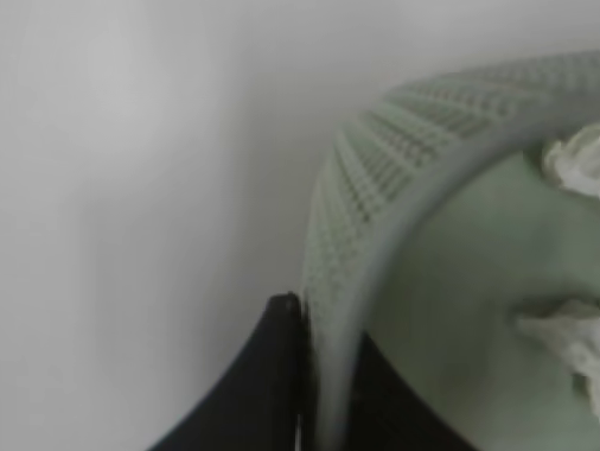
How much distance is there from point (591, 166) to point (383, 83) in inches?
2.55

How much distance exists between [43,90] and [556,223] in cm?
14.7

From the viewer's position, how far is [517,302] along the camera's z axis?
161 mm

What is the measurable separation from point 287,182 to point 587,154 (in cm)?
8.5

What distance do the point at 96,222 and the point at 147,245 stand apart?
17 millimetres

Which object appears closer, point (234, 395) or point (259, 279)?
point (234, 395)

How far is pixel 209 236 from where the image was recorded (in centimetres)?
18.5

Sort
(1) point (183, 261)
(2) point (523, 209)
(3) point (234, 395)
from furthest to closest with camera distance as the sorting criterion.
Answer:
(1) point (183, 261)
(2) point (523, 209)
(3) point (234, 395)

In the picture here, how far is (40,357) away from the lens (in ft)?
0.612

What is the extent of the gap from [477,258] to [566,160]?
3.3 cm

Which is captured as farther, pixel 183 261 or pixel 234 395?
pixel 183 261

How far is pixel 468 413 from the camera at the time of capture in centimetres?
16.5

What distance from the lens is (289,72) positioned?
0.174 m

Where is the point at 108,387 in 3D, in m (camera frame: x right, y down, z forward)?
(-0.062, 0.052, 0.193)

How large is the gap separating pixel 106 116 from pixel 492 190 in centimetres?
11.1

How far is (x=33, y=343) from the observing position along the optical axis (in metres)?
0.185

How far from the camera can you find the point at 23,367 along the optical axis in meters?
0.187

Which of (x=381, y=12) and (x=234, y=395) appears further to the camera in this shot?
(x=381, y=12)

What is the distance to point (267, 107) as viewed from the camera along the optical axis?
176 mm

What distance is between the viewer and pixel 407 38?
0.576 ft

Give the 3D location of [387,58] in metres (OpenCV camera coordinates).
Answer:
(0.027, -0.051, 0.177)

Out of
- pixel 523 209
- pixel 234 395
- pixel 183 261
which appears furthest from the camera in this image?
pixel 183 261

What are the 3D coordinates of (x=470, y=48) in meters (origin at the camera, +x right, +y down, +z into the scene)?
(0.053, -0.055, 0.177)
